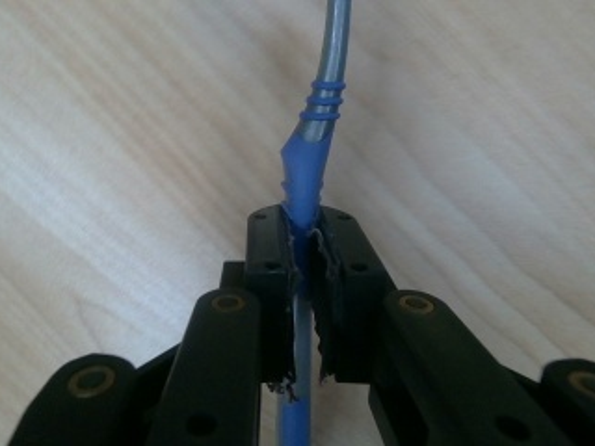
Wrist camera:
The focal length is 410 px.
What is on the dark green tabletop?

The surface is pale wood-grain, not dark green.

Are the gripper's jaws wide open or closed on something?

They are closed on a slim blue object.

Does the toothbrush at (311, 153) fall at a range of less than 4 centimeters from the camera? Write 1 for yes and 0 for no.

0

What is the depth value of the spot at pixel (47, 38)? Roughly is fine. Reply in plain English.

Estimated at 12 centimeters.

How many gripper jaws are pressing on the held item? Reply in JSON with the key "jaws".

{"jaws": 2}

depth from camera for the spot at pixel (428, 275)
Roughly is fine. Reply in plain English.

Roughly 14 centimeters.

